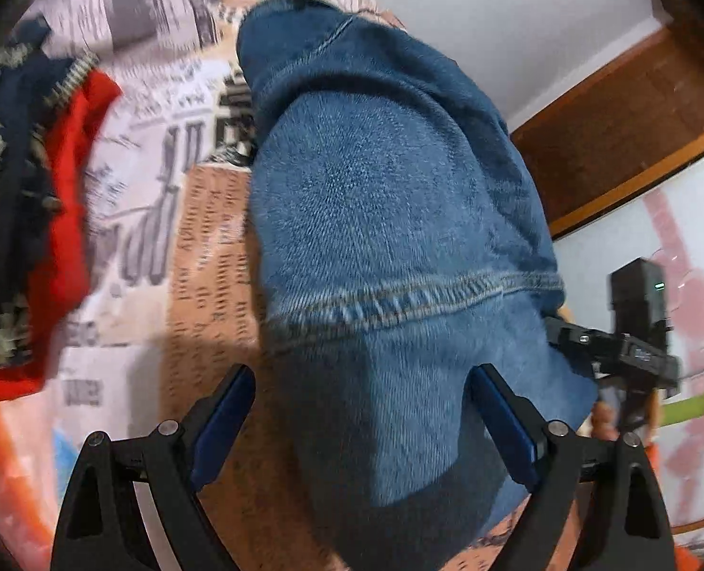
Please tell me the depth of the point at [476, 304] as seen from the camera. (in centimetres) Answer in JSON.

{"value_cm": 11}

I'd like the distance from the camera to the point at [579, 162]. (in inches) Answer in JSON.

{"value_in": 50}

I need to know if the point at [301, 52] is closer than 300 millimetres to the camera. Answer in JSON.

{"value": true}

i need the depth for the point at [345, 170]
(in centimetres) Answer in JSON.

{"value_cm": 10}

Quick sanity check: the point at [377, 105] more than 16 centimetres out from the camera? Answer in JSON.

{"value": false}

